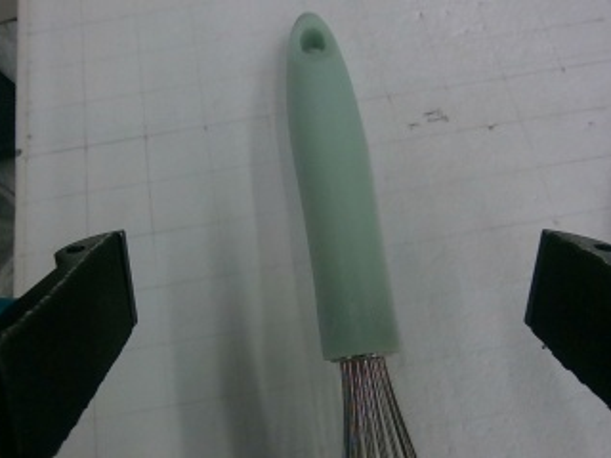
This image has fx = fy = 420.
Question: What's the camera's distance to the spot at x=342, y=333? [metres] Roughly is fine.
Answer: 0.11 metres

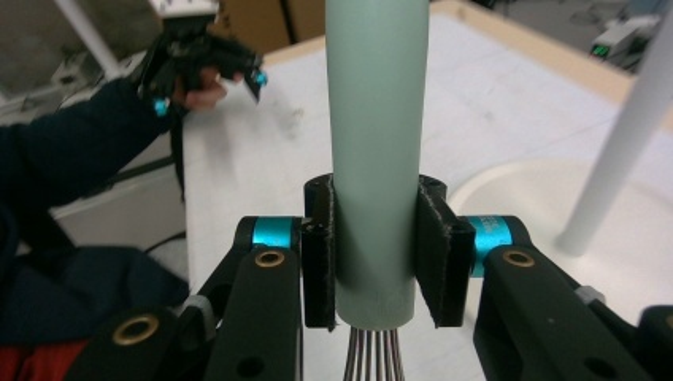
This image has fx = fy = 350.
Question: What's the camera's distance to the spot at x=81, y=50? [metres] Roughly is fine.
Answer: 2.08 metres

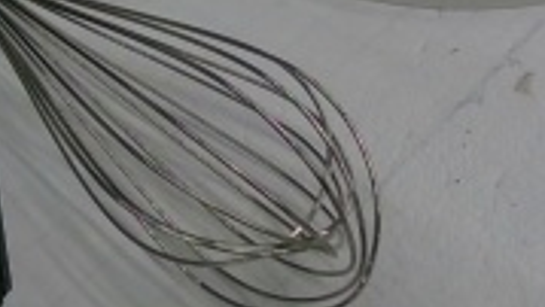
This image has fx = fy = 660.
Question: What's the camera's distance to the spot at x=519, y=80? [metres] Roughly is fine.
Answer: 0.21 metres

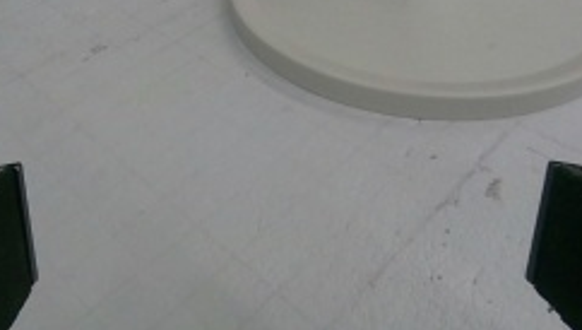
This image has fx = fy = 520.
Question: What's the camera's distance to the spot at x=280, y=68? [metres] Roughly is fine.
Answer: 0.25 metres

